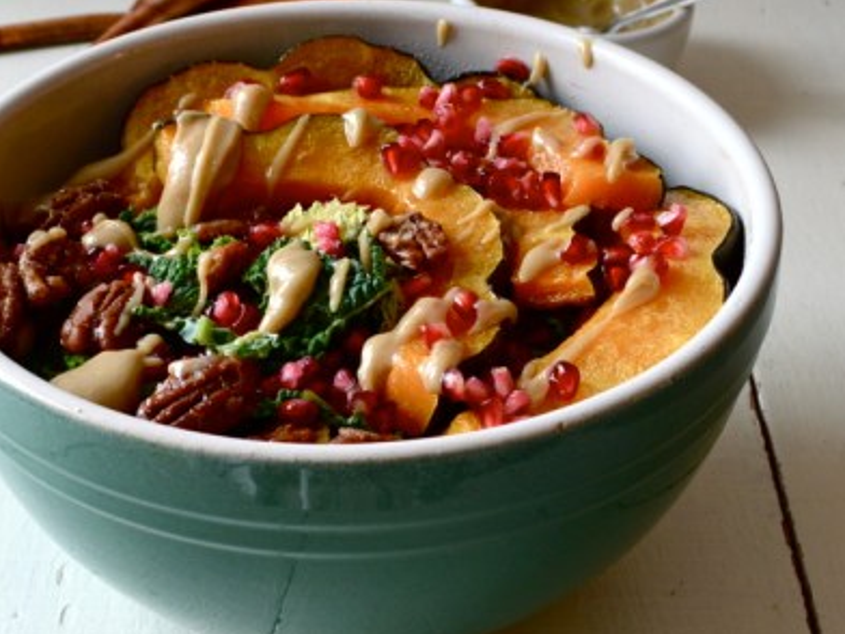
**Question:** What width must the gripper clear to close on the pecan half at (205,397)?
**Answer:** Edge to edge, the pecan half at (205,397) spans 20 millimetres.

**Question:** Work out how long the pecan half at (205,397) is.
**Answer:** Lengthwise, the pecan half at (205,397) comes in at around 31 millimetres.

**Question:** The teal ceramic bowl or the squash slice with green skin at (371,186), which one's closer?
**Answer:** Of the squash slice with green skin at (371,186) and the teal ceramic bowl, the one in front from the camera's view is the teal ceramic bowl.

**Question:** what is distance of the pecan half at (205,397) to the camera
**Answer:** The pecan half at (205,397) is at a depth of 635 millimetres.

